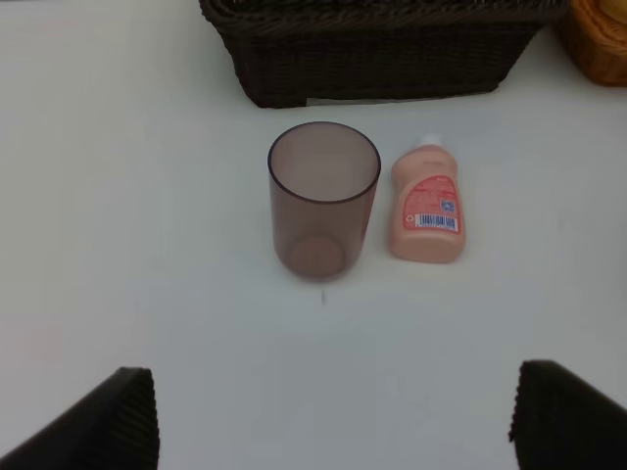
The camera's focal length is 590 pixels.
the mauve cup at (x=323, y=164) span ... 10.9 centimetres
